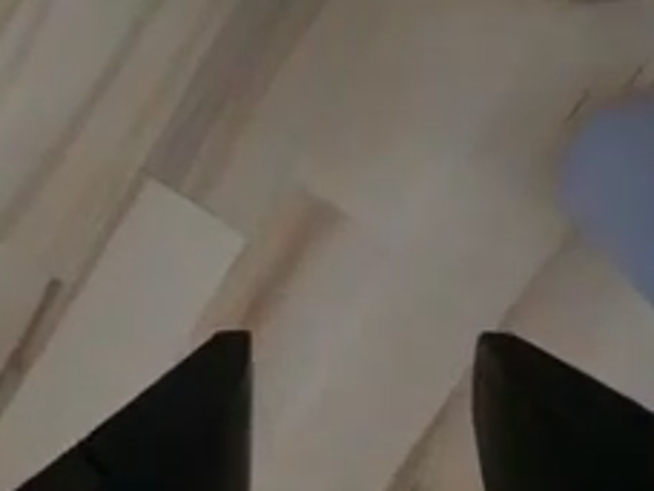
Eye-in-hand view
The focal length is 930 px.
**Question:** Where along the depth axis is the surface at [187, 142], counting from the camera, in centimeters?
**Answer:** About 32.6 centimeters

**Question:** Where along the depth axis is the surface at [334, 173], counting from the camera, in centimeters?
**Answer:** About 32.8 centimeters

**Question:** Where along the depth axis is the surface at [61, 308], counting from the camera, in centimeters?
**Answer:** About 34.0 centimeters

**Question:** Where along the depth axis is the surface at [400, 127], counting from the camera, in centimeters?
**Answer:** About 32.4 centimeters

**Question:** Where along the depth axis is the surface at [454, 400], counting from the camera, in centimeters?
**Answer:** About 34.4 centimeters

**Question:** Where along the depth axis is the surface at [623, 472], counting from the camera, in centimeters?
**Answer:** About 7.2 centimeters

